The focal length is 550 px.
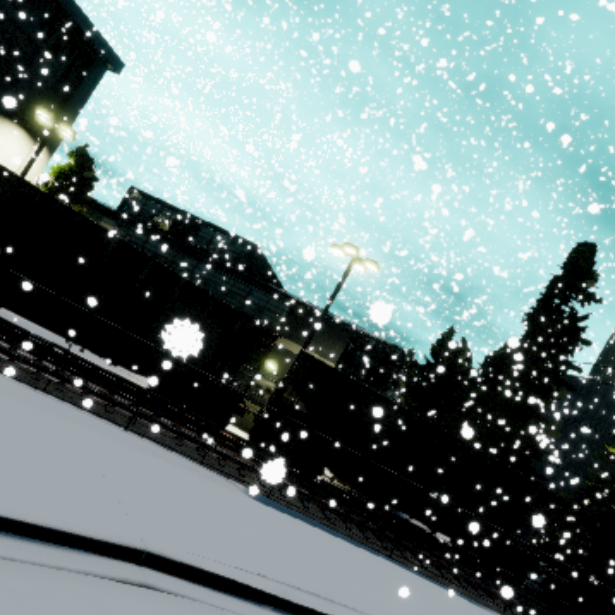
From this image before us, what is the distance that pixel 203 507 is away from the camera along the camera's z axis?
9.52 m

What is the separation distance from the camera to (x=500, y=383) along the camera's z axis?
3447cm

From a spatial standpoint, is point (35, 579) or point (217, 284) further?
point (217, 284)

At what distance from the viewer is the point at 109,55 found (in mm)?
36410

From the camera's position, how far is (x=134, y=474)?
371 inches

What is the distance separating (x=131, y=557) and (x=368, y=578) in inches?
232

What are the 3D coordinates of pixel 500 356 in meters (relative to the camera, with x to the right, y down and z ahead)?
(11.86, 3.08, 32.29)

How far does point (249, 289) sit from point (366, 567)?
74.3 ft

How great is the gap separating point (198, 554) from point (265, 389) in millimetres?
23115

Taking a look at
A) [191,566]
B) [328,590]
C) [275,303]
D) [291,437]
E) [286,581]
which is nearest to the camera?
[191,566]

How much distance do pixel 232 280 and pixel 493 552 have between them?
67.6 ft

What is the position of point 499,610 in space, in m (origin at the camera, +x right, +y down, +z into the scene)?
(5.81, 9.21, 15.03)

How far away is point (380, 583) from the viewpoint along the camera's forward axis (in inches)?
414

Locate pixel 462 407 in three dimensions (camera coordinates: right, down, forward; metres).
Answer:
(10.28, 6.69, 34.57)

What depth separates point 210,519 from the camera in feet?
29.5

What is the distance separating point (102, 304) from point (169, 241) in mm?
17241

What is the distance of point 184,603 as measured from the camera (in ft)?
19.9

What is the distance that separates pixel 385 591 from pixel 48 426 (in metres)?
6.87

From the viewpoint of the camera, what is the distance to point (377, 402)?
20.5m

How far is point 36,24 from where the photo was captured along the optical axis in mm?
33425

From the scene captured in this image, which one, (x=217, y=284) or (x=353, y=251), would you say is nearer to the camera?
(x=353, y=251)

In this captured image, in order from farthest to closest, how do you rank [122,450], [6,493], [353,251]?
1. [353,251]
2. [122,450]
3. [6,493]

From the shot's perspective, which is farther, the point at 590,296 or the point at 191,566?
the point at 590,296
